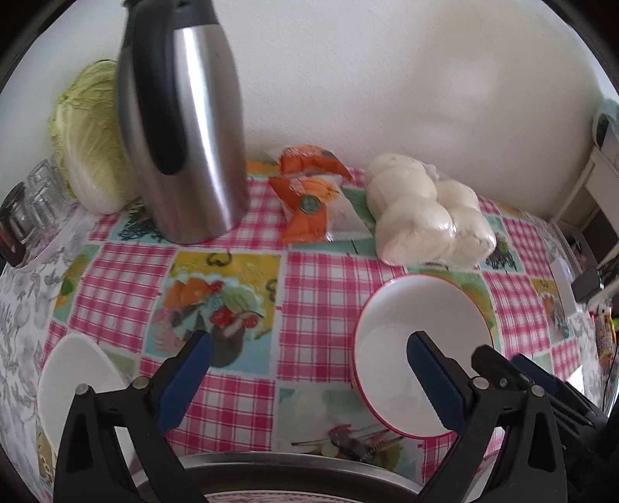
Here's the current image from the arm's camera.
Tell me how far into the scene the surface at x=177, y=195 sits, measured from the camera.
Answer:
around 19.1 centimeters
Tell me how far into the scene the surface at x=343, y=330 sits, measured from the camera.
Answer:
around 19.7 centimeters
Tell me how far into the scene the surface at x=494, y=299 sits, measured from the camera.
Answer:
around 22.6 centimeters
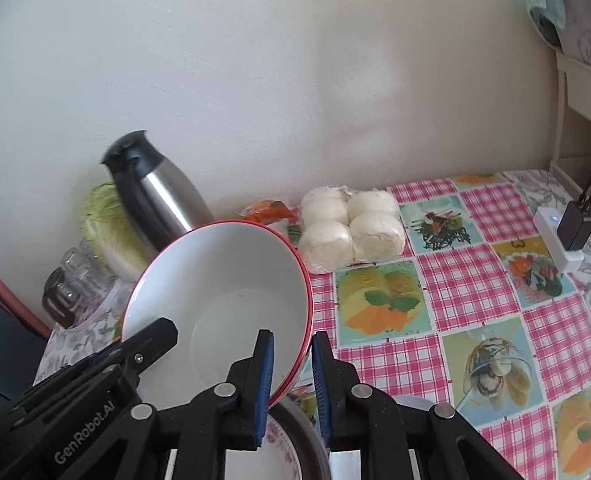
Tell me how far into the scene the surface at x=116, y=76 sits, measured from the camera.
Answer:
around 37.1 centimeters
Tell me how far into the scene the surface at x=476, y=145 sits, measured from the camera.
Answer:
around 45.4 centimeters
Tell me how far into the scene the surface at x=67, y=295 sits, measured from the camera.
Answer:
around 49.4 centimeters
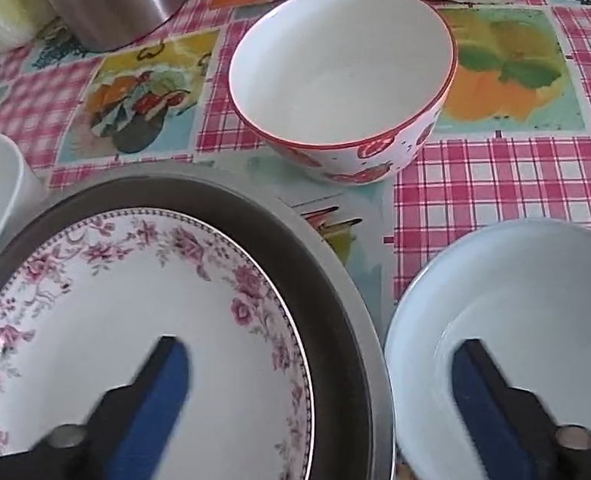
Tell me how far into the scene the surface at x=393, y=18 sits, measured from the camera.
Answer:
around 22.9 centimeters
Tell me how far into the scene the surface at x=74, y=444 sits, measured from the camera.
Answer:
around 7.5 centimeters
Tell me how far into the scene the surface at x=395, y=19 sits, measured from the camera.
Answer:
around 22.9 centimeters
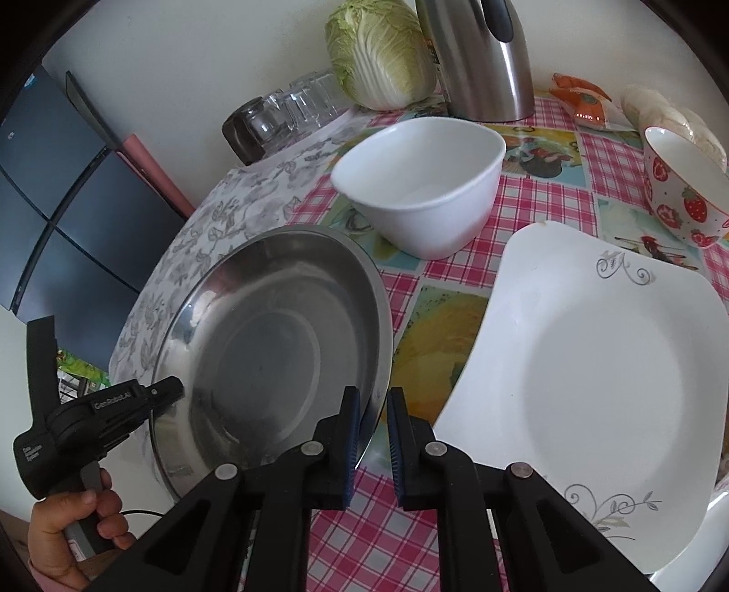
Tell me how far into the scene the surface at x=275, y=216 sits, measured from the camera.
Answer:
around 29.7 centimeters
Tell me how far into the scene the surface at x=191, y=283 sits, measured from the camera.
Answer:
around 31.4 centimeters
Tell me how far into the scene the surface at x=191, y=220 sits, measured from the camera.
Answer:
around 44.5 centimeters
